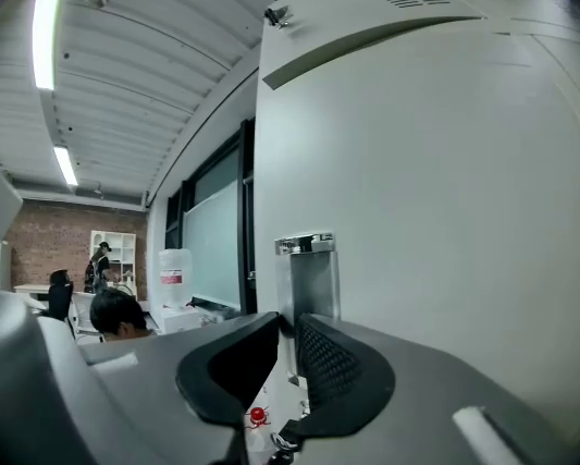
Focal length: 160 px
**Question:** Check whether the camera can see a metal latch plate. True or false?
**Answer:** True

